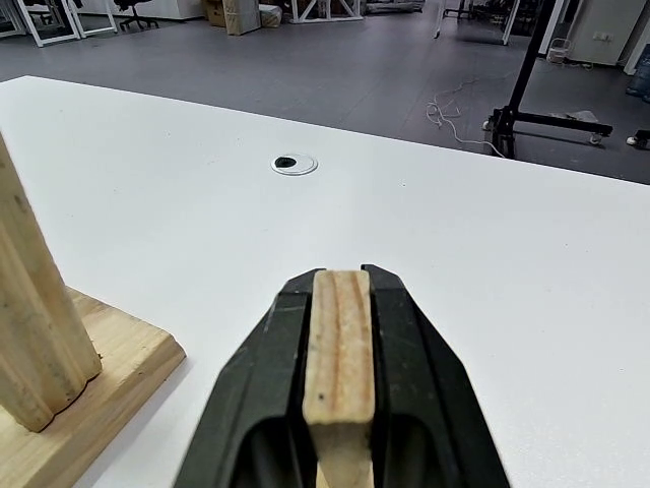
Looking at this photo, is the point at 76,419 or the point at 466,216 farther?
the point at 466,216

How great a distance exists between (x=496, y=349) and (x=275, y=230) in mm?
193

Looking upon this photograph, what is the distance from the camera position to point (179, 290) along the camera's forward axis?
0.224 metres

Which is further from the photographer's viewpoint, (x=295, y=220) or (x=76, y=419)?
(x=295, y=220)

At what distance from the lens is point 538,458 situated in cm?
15.7

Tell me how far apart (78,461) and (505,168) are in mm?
423

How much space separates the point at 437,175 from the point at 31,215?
0.327 meters

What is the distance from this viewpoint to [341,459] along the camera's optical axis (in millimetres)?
63

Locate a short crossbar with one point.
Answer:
(341, 346)

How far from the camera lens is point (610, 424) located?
0.551 ft

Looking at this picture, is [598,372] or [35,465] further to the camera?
[598,372]

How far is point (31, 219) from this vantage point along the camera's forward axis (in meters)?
0.107

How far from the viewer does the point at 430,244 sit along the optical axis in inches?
10.43

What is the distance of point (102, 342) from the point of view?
164 mm

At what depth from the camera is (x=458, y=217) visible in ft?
0.954

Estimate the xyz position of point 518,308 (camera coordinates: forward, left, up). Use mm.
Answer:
(221, -130, -35)

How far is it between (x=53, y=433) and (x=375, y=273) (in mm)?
163

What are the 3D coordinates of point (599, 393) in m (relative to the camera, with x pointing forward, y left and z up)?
(0.180, -0.155, -0.079)
